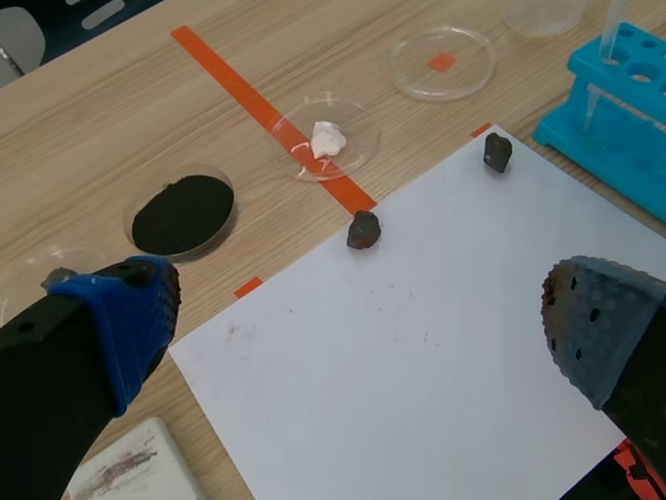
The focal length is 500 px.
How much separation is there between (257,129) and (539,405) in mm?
306

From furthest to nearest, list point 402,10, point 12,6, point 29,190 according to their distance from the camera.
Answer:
point 12,6 > point 402,10 > point 29,190

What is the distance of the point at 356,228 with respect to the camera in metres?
0.337

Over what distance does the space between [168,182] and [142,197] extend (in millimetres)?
24

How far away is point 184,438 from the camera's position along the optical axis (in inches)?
11.38

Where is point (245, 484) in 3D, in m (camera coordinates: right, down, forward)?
(-0.049, 0.131, 0.270)

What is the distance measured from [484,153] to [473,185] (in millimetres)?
25

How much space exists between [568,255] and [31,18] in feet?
3.910

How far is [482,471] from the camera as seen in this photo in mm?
260

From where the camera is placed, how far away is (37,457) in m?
0.073

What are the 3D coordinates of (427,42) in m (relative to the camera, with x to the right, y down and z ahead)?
(0.086, -0.189, 0.469)

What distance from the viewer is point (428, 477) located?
10.28 inches

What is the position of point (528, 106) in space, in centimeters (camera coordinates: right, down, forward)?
(15.5, -11.4, 40.8)

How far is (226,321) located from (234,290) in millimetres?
24

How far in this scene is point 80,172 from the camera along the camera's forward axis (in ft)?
1.425

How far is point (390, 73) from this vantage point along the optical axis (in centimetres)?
45.2

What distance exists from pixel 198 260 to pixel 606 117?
0.313 metres

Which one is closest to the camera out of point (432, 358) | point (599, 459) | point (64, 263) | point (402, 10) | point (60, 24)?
point (599, 459)

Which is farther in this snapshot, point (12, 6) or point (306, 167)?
point (12, 6)

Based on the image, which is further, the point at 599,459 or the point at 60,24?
the point at 60,24

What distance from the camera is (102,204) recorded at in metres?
0.409

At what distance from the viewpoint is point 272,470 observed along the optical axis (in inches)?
10.72
